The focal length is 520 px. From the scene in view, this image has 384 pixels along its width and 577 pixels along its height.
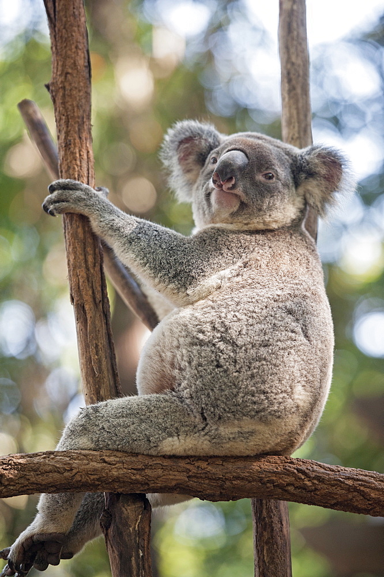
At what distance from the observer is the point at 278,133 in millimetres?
8648

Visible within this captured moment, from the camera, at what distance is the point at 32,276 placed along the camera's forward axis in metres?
8.76

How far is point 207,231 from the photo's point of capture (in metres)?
3.24

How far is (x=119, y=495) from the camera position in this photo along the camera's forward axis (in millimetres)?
2602

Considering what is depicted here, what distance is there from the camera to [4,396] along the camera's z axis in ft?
27.8

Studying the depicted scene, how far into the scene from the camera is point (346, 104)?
8.94 meters

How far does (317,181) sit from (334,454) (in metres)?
6.30

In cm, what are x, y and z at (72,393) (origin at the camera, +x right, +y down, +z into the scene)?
(-195, 173, 859)

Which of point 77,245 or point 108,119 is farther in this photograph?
point 108,119

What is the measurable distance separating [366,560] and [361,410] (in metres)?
2.13

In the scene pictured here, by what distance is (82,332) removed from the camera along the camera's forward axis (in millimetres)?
2904

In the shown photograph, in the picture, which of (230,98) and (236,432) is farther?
(230,98)

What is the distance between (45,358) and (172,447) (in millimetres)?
6796

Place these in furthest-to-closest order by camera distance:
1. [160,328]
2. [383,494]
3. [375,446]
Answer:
[375,446]
[160,328]
[383,494]

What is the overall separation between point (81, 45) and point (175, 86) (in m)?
5.58

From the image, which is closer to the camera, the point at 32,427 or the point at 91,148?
the point at 91,148

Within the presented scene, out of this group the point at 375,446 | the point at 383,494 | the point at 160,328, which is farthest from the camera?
the point at 375,446

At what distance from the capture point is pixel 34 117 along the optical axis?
3.68 meters

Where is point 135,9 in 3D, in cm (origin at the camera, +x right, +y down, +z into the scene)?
(-95, -471, 884)

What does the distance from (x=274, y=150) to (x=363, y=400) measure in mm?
5601

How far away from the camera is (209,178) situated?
3.59 m

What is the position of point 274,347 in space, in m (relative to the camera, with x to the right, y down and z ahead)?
(0.42, 0.30, 2.71)

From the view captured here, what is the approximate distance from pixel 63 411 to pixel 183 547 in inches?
114
